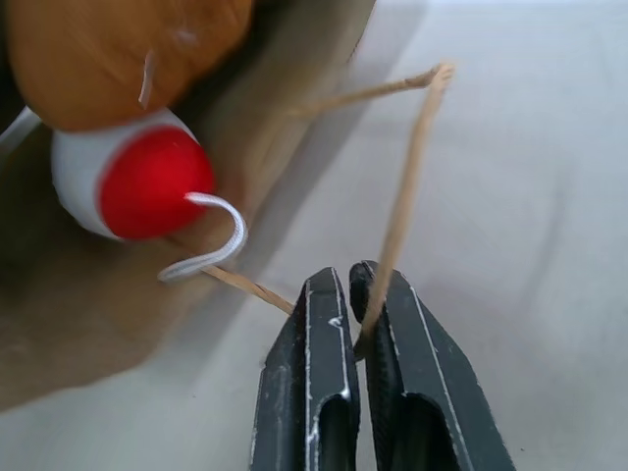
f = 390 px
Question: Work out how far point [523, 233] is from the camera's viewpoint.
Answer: ~12.9 cm

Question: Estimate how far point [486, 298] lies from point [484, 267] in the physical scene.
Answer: ~1.1 cm

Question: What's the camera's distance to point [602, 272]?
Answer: ~11.5 cm

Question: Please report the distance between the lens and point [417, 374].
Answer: ~6.2 cm

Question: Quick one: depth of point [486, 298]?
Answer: ~12.3 cm

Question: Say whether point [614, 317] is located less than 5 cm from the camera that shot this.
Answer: no

